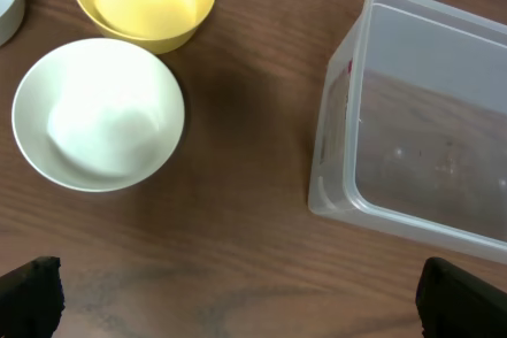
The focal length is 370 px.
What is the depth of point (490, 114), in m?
0.406
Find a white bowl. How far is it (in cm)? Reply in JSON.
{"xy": [98, 104], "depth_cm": 31.3}
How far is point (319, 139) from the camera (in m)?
0.335
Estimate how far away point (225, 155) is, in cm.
33.0
